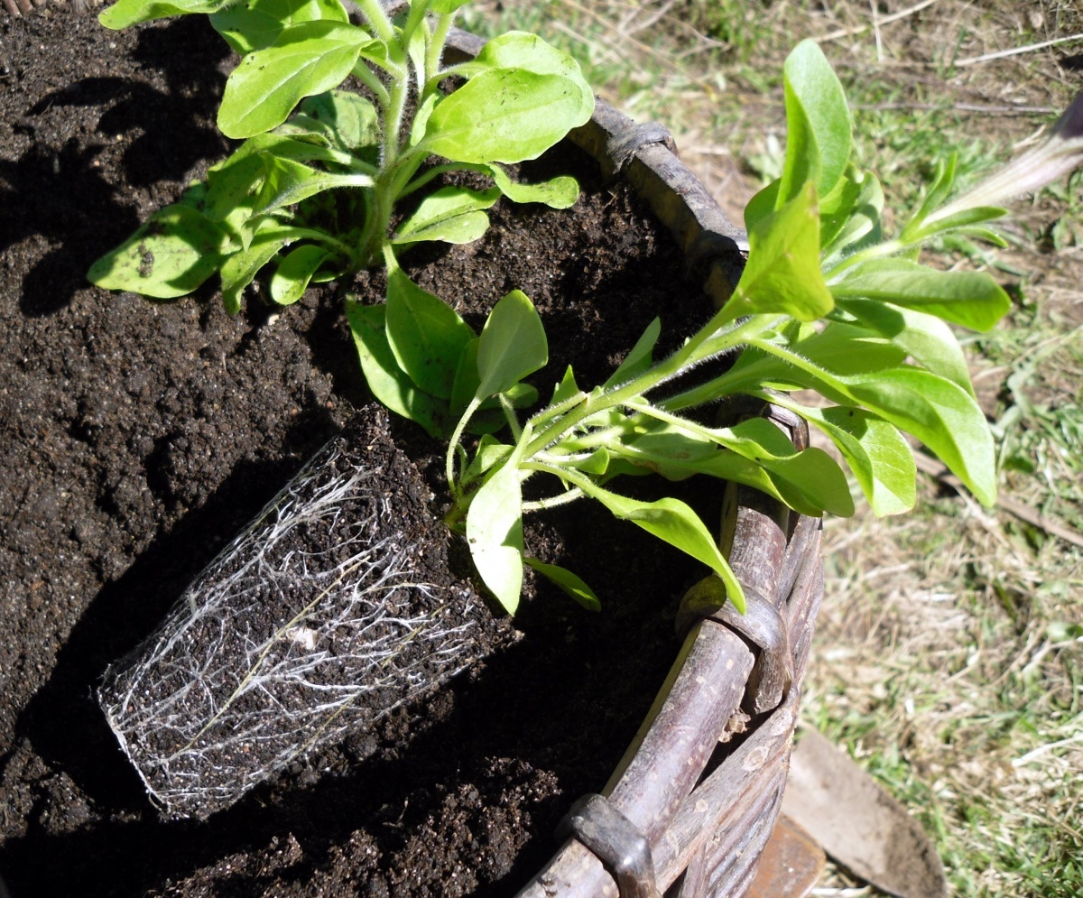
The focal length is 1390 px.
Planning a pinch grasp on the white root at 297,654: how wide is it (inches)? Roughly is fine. 2
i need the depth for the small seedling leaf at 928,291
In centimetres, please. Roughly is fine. 29
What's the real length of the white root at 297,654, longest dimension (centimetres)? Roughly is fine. 9
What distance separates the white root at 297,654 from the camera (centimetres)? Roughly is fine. 36
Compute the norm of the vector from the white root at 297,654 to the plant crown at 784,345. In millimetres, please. 147
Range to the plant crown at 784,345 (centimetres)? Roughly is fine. 35
